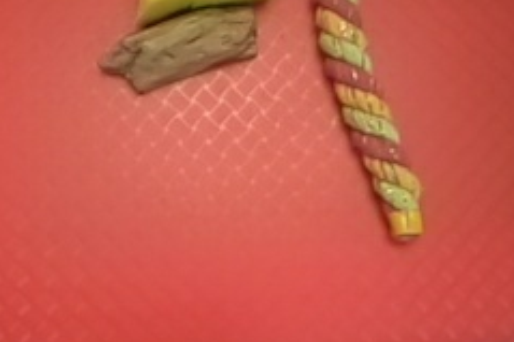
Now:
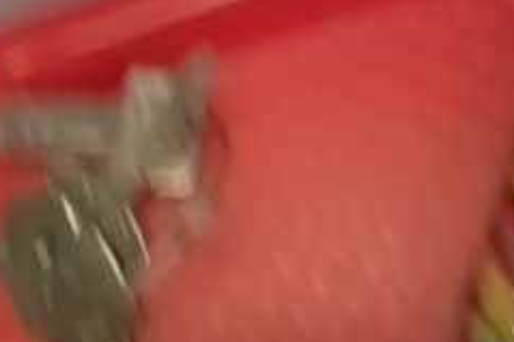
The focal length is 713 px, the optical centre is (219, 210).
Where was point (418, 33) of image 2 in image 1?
out of view
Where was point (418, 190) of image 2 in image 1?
out of view
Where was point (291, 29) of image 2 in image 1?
out of view
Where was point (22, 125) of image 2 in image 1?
out of view
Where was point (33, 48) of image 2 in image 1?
out of view
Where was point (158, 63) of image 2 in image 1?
out of view
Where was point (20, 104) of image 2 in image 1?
out of view
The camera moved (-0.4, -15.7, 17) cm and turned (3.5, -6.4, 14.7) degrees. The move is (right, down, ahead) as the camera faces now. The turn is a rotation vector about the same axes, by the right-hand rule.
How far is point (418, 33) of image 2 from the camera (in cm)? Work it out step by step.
Match in image 1: out of view, so can't triangulate
Depth by eye: about 16.4 cm
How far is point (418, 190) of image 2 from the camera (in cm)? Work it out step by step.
Match in image 1: out of view, so can't triangulate
Depth by eye: about 15.8 cm
